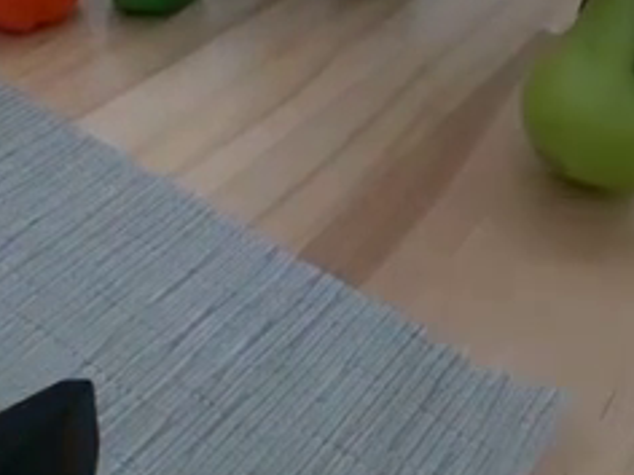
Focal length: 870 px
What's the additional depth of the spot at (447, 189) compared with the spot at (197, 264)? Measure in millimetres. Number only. 49
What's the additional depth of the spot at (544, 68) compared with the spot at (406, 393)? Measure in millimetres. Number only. 63
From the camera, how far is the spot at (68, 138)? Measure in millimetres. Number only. 366
